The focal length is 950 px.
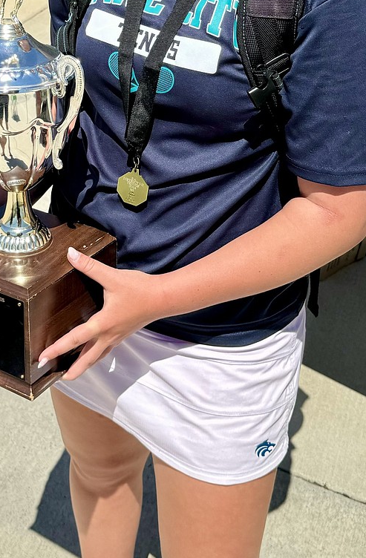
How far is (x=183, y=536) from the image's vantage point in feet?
5.97

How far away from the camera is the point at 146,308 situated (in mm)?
1464

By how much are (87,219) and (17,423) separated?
142cm

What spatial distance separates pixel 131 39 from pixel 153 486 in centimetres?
168

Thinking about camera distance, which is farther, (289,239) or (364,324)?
(364,324)

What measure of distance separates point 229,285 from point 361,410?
1.83 m

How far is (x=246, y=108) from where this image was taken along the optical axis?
144cm

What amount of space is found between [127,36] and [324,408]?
6.41 feet

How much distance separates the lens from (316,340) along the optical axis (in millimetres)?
3455

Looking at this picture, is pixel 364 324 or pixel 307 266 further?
pixel 364 324

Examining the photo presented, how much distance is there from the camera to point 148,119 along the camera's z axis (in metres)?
1.48

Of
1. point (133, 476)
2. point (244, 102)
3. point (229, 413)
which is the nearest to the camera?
point (244, 102)

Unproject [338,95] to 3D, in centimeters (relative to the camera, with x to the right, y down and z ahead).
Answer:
(22, -26, 135)

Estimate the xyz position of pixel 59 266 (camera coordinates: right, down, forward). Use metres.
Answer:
(-0.20, -0.02, 1.53)

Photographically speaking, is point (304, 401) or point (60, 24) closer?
point (60, 24)

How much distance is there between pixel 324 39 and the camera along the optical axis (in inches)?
52.1

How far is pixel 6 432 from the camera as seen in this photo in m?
2.91

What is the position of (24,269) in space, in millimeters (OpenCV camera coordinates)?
(-255, -16, 1531)

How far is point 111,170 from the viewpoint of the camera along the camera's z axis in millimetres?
1601

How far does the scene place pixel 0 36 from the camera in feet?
4.92

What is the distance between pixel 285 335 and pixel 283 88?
19.4 inches

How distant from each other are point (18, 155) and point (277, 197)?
1.43ft

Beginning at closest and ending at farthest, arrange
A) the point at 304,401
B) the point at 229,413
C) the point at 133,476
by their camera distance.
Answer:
1. the point at 229,413
2. the point at 133,476
3. the point at 304,401
